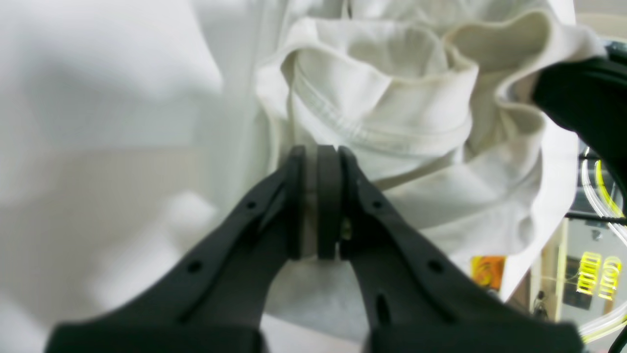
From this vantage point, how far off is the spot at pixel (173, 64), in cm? around 10.7 centimeters
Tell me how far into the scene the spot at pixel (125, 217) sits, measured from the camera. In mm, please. around 103 millimeters
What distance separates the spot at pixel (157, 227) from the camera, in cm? around 10.9 centimeters
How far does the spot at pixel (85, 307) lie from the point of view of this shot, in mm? around 98 millimeters
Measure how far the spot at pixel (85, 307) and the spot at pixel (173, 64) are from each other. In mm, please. around 99 millimeters
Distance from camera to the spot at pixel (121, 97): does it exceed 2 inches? yes
